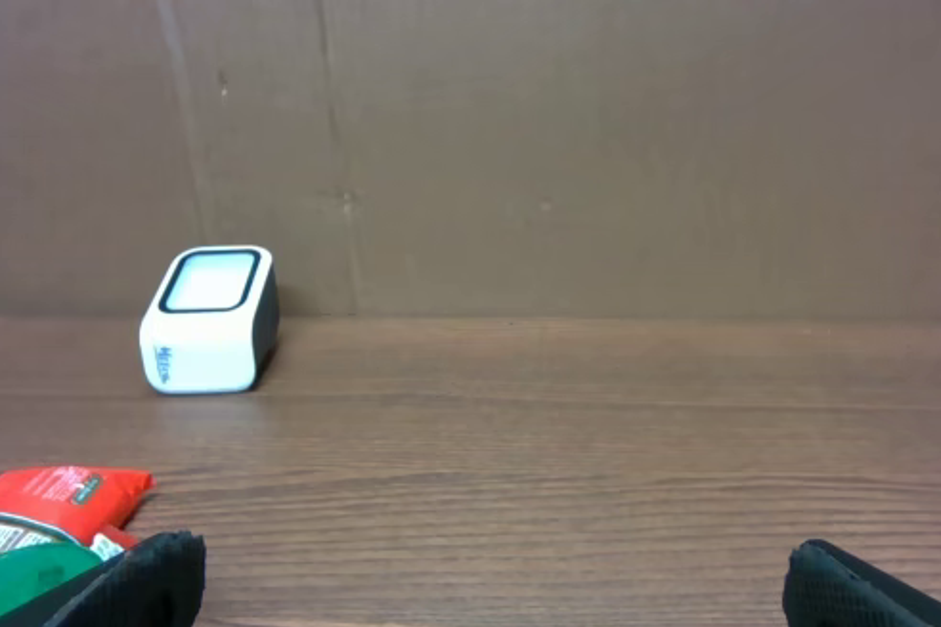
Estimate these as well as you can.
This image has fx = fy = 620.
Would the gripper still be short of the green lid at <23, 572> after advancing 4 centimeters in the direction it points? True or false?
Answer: True
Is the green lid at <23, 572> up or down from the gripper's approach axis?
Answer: Down
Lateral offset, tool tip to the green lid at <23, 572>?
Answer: Left: 0.174 meters
